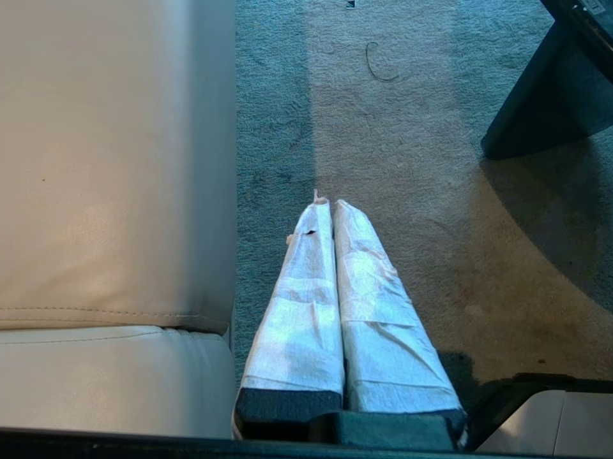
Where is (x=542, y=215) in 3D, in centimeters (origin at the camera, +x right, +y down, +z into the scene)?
(39.4, -2.3, 70.4)

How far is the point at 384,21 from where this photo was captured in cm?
81.4

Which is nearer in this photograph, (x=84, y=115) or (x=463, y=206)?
(x=84, y=115)

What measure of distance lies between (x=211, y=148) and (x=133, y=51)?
0.087 metres

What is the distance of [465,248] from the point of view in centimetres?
68.9

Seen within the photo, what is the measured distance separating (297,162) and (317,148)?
0.145 ft

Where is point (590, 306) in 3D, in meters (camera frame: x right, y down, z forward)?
(0.448, 0.123, 0.664)

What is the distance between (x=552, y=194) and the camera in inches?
28.11

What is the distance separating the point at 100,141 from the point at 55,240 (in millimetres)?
68

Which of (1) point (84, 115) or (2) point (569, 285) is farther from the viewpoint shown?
(2) point (569, 285)

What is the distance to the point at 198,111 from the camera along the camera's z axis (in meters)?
0.305

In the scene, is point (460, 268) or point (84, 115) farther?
point (460, 268)

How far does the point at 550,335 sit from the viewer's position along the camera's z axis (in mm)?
652

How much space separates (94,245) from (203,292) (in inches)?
3.13

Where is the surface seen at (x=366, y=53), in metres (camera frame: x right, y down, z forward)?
(0.112, -0.334, 0.793)

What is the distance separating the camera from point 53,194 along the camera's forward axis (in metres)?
0.251

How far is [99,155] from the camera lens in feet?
0.848

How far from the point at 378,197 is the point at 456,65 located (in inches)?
12.01

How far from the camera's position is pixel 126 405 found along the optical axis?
22.4 cm

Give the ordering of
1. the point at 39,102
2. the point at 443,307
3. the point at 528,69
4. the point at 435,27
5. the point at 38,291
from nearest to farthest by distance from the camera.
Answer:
the point at 38,291 → the point at 39,102 → the point at 528,69 → the point at 443,307 → the point at 435,27

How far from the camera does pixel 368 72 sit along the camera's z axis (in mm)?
782

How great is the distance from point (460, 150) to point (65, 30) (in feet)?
2.072

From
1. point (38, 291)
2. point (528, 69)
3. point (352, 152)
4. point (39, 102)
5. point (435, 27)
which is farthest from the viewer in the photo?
point (435, 27)
